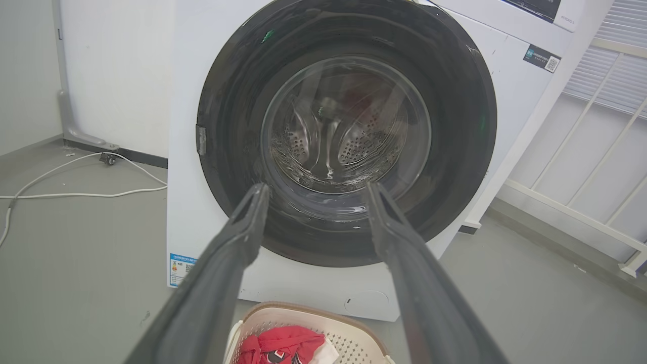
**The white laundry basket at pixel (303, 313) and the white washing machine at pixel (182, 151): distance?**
~39.8 cm

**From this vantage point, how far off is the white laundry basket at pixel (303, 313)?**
~51.5 cm

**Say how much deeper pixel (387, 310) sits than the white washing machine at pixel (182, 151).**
~22.2 cm

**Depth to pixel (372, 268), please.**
~58.2 cm

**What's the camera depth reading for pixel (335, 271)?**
~58.3 cm

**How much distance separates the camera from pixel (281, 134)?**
~47.2 cm

